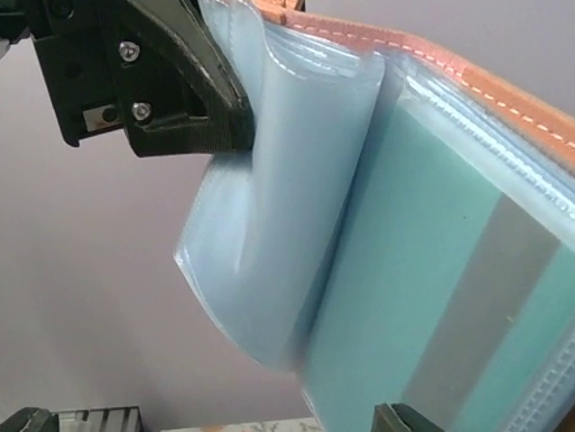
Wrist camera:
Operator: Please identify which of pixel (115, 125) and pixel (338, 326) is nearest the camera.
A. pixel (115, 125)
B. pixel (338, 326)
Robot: B. pixel (338, 326)
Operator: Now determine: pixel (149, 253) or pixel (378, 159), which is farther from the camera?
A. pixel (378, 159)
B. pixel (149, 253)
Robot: B. pixel (149, 253)
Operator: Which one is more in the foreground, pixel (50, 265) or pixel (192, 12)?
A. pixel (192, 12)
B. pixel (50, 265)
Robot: A. pixel (192, 12)
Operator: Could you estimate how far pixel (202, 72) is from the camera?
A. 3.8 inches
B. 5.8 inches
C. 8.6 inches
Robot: B. 5.8 inches
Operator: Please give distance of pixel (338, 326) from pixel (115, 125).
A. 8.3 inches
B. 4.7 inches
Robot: B. 4.7 inches
